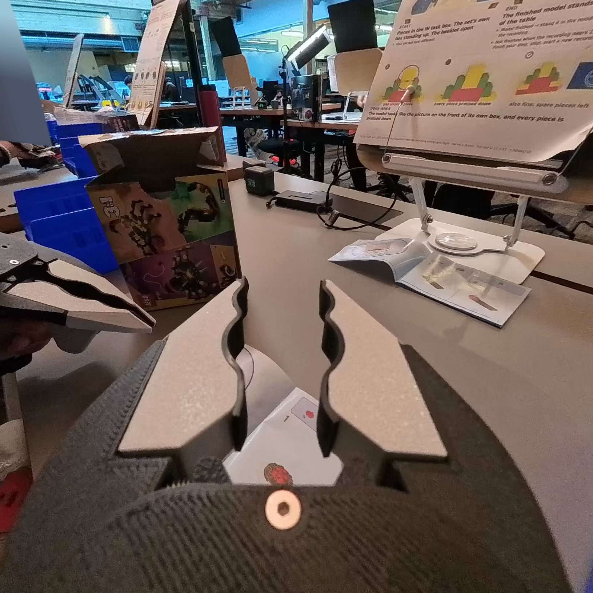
1. Depth estimate for the spot at pixel (x=81, y=11), please.
[1] 236 cm
[2] 484 cm
[3] 165 cm
[4] 338 cm
2
2. Please report the distance between the lens and the spot at pixel (x=141, y=427).
[1] 3 cm
[2] 14 cm
[3] 6 cm
3
3. the spot at pixel (x=34, y=283) or the spot at pixel (x=151, y=134) nearer to camera
[1] the spot at pixel (x=151, y=134)
[2] the spot at pixel (x=34, y=283)
2
4. Figure out whether the spot at pixel (x=111, y=192) or the spot at pixel (x=384, y=68) is nearer the camera.
[1] the spot at pixel (x=111, y=192)
[2] the spot at pixel (x=384, y=68)
1
5. Find the distance between the spot at pixel (x=582, y=123) and the camera.
[1] 31 cm
[2] 16 cm
1
6. How far apart, point to point, are the spot at pixel (x=81, y=11) and the spot at pixel (x=384, y=68)?
[1] 2877 cm
[2] 357 cm
[3] 716 cm
[4] 1435 cm
3
7. Q: distance between the spot at pixel (x=151, y=134) and the spot at pixel (x=141, y=427)?
[1] 31 cm
[2] 15 cm
[3] 22 cm
1
